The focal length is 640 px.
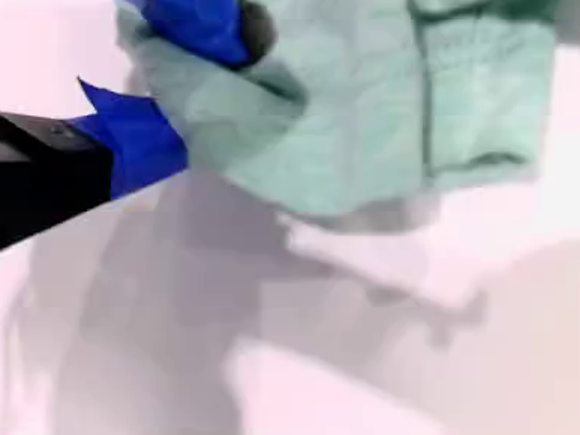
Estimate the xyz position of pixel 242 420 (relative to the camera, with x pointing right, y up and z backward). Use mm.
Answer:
(-8, -37, -115)

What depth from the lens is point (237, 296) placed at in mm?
114

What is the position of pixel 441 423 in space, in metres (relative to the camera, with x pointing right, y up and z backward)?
(0.021, -0.031, -0.095)

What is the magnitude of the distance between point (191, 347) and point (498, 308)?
0.186ft

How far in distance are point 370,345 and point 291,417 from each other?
21 mm

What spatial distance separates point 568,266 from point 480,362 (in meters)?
0.019

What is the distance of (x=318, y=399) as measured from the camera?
0.106 m

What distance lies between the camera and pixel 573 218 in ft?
0.279

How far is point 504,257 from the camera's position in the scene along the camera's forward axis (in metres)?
0.089

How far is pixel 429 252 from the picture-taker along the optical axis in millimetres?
95

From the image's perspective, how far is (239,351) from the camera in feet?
0.375

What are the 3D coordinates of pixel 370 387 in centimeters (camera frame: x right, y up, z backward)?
(1.2, -2.7, -10.1)

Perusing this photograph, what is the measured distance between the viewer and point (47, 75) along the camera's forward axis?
13.8 cm

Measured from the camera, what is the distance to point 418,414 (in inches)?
3.80

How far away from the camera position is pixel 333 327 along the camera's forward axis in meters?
0.104
